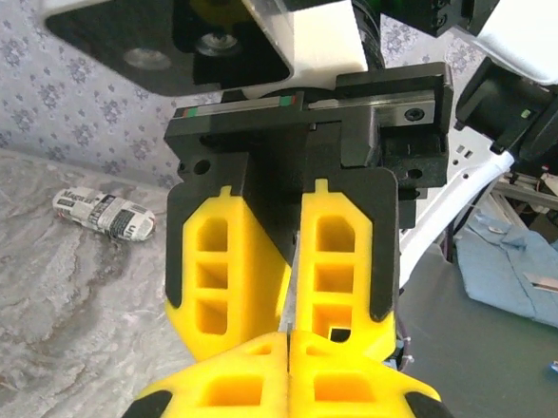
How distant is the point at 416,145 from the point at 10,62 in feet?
2.60

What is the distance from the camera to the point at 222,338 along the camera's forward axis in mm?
105

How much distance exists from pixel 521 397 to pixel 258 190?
0.62 metres

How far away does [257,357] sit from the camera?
0.07m

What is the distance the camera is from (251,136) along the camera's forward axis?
120 millimetres

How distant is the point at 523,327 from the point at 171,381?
0.78 m

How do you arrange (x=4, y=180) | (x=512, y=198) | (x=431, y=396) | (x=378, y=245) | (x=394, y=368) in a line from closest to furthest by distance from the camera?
(x=431, y=396), (x=378, y=245), (x=394, y=368), (x=4, y=180), (x=512, y=198)

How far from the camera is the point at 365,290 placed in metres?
0.10

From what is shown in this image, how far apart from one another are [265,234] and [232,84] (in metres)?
0.05

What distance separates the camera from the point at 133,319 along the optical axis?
48.6 cm

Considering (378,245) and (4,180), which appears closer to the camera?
(378,245)

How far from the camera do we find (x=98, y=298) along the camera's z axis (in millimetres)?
497

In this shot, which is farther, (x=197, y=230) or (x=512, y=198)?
(x=512, y=198)

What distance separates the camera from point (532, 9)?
0.829 ft

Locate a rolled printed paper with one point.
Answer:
(104, 213)

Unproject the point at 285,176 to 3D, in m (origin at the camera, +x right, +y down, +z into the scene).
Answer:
(0.002, -0.012, 0.135)

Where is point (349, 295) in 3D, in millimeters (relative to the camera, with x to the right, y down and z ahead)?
(18, 23, 97)

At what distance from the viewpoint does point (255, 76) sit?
9.4 centimetres
